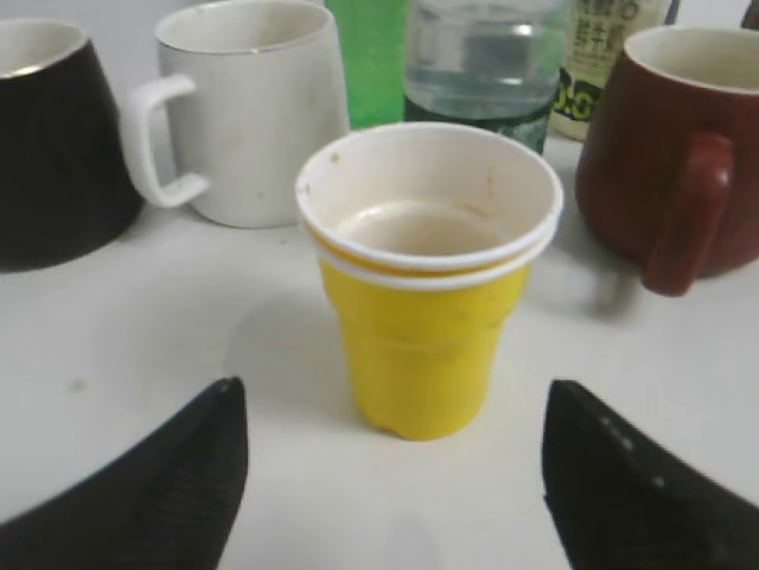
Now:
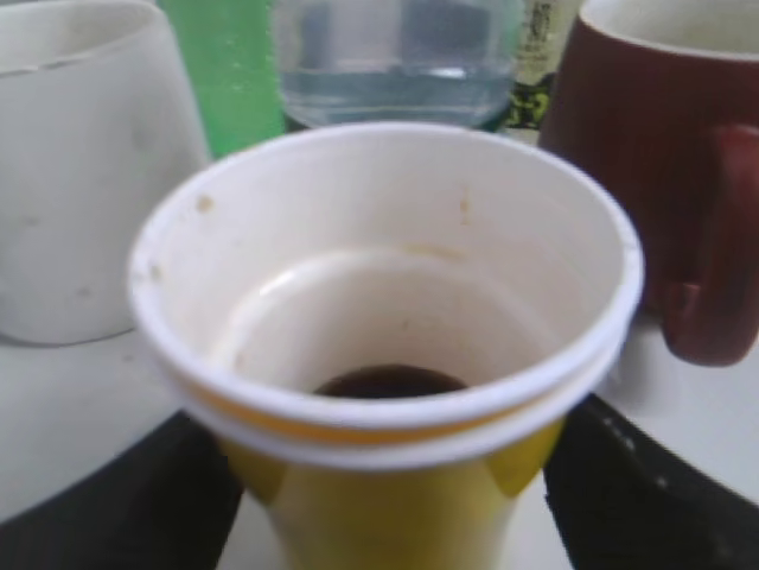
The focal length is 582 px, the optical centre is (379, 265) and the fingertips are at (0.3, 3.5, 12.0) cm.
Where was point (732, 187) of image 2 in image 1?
[690, 174]
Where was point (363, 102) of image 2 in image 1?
[455, 91]
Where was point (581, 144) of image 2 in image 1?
[613, 137]
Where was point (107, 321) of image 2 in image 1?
[271, 217]
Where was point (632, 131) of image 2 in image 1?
[643, 131]
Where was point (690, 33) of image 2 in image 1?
[714, 64]
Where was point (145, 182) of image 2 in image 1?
[309, 130]
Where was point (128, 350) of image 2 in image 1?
[283, 237]
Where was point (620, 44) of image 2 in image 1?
[647, 72]
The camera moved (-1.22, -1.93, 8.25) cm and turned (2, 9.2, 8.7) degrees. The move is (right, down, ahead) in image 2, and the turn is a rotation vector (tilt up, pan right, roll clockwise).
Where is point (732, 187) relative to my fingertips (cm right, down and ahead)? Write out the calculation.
In image 1: (690, 174)
Lens distortion: small
Corrected for the turn = (690, 174) rotated by (-2, -9.2, -8.7) degrees = (563, 164)
Disparity in x = 563 - 732 = -169 px
Pixels from centre = 563 - 379 = 184 px
Depth = (focal length * move right - pixels from centre * move ahead) / disparity = (582 * (-1.22) - 184 * 8.25) / (-169) = (-710.04 - 1518) / (-169) = -2228.04 / (-169) = 13.2 cm
Right of the camera = (x - centre x) * depth / focal length = (732 - 379) * 13.2 / 582 = 8.0 cm
Down from the camera = (y - centre y) * depth / focal length = (187 - 265) * 13.2 / 582 = -1.8 cm
Offset = (right, down, depth) - fingertips = (8.0, -1.8, 13.2) - (0.3, 3.5, 12.0) = (7.7, -5.3, 1.2) cm
Between the fingers? no
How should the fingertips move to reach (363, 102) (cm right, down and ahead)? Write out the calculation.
In image 1: (455, 91)
Lens distortion: small
Corrected for the turn = (455, 91) rotated by (-2, -9.2, -8.7) degrees = (336, 111)
Disparity in x = 336 - 363 = -27 px
Pixels from centre = 336 - 379 = -43 px
Depth = (focal length * move right - pixels from centre * move ahead) / disparity = (582 * (-1.22) - (-43) * 8.25) / (-27) = (-710.04 - (-354.75)) / (-27) = -355.29 / (-27) = 13.2 cm
Right of the camera = (x - centre x) * depth / focal length = (363 - 379) * 13.2 / 582 = -0.4 cm
Down from the camera = (y - centre y) * depth / focal length = (102 - 265) * 13.2 / 582 = -3.7 cm
Offset = (right, down, depth) - fingertips = (-0.4, -3.7, 13.2) - (0.3, 3.5, 12.0) = (-0.7, -7.2, 1.2) cm
Between the fingers? no
